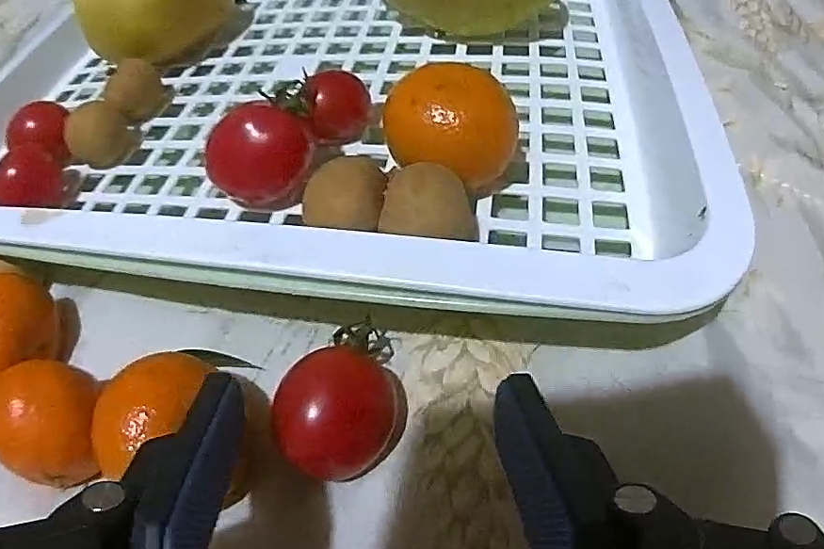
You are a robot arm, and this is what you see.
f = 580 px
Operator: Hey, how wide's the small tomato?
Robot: Around 3 cm.
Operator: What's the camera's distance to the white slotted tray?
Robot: Around 15 cm.
